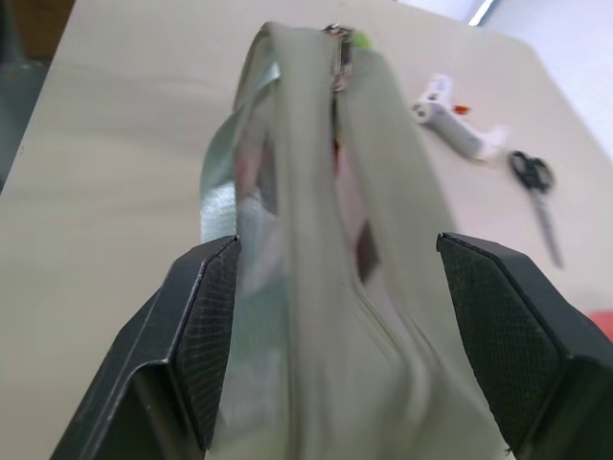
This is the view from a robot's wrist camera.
What distance is pixel (487,350) from the camera at? 7.6 centimetres
What distance is pixel (503,301) from the camera at? 7.1 centimetres
What distance is pixel (430,125) from the camera at? 46.6 centimetres
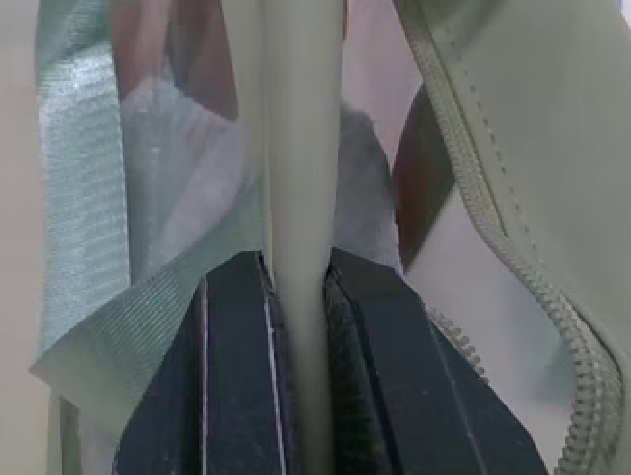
What distance is pixel (336,56) from the camera at? 10.4 centimetres
What distance is pixel (577,335) from the camera at? 9.9 centimetres
What distance is pixel (91,367) from the camera at? 12.2 centimetres
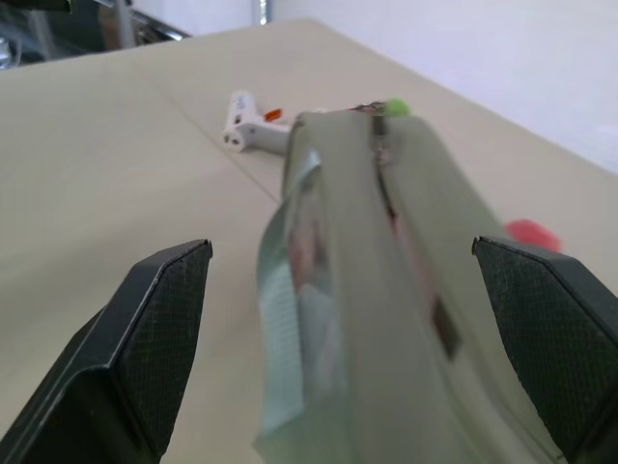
What distance is pixel (178,370) from the camera at? 7.4 centimetres
What distance is pixel (171,390) from the camera at? 7.1 centimetres
What distance is pixel (581,366) from the camera at? 6.4 centimetres
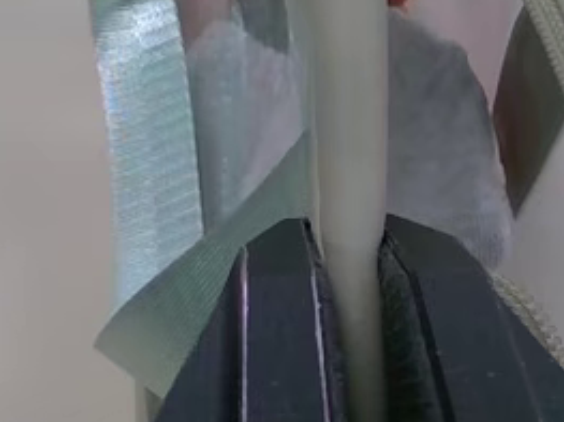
What distance is pixel (451,264) from the camera at? 7.7 centimetres
What distance is pixel (316,335) from the camera at? 6.9 centimetres
What distance is pixel (344,367) from the camera at? 7.7 centimetres
